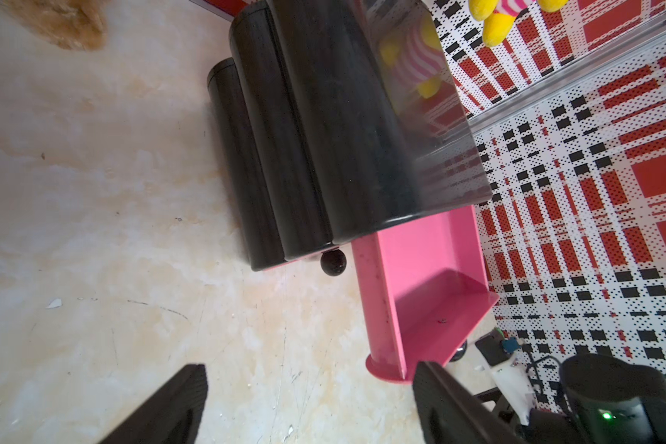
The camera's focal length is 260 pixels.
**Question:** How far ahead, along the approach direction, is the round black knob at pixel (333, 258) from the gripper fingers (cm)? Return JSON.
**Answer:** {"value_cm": 18.9}

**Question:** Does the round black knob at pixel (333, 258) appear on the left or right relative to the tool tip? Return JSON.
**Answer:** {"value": "right"}

